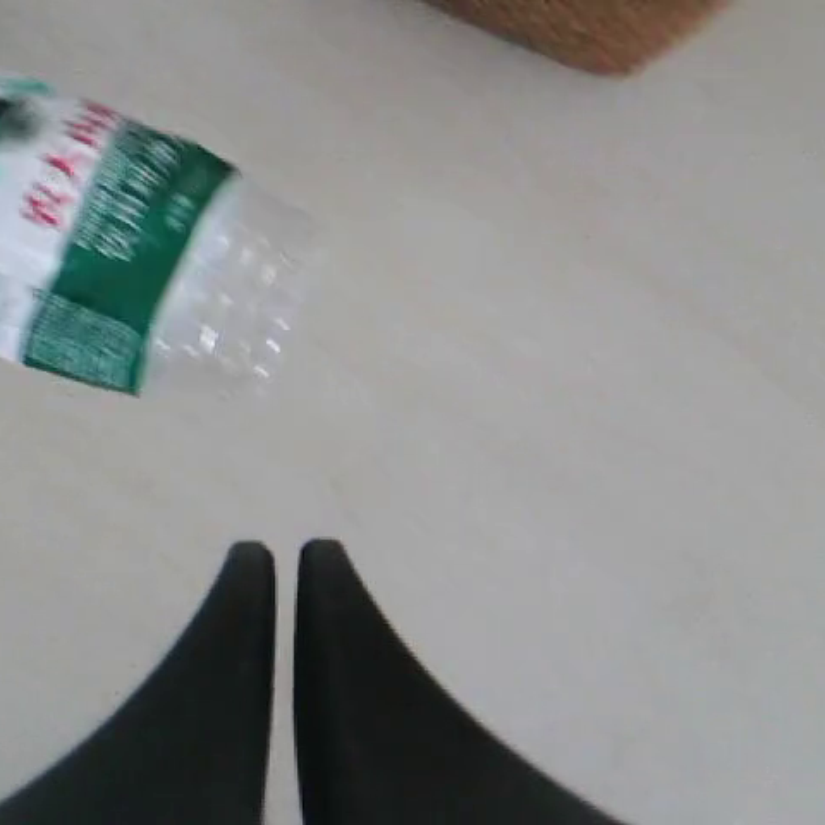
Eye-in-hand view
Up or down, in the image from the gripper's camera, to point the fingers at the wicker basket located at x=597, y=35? Up
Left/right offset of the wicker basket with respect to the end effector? 11.3 cm right
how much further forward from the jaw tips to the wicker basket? About 22.7 cm
